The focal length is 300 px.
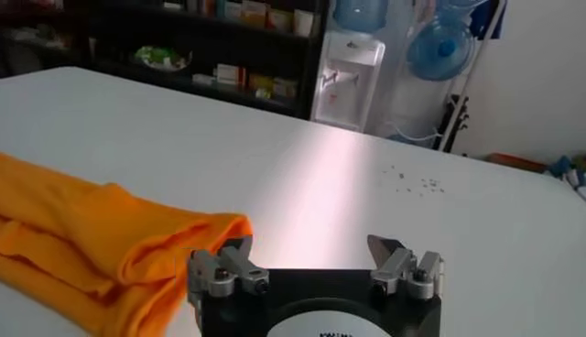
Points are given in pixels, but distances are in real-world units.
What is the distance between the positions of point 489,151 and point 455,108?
621 mm

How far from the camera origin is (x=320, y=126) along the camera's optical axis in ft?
2.21

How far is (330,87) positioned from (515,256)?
4.282ft

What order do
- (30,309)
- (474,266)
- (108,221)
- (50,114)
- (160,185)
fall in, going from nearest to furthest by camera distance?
1. (30,309)
2. (108,221)
3. (474,266)
4. (160,185)
5. (50,114)

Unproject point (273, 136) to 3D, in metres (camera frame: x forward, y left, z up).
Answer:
(0.593, 0.046, 0.065)

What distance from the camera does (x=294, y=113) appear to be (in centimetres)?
175.6

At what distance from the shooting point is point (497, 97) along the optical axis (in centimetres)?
175.7

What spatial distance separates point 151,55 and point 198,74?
0.29m

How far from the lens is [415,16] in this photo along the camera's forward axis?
138.3 centimetres

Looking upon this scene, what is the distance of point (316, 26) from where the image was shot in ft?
5.13

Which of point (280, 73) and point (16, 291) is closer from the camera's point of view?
point (16, 291)

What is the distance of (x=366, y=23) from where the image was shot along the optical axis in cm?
146.1

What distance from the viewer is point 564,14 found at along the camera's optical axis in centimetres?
150.7

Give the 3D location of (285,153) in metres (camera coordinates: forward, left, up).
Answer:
(0.544, 0.020, 0.030)

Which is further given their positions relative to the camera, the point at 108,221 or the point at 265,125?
the point at 265,125

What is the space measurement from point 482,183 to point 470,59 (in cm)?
106.1

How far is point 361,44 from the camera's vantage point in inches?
56.04

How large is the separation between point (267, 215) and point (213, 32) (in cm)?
184.0

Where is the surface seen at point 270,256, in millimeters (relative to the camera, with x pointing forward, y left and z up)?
(336, 29, -97)

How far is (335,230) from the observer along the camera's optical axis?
0.39m

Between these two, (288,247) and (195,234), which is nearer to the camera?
(195,234)

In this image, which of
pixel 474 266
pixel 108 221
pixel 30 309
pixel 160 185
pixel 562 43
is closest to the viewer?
pixel 30 309

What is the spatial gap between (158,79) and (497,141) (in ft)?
7.03
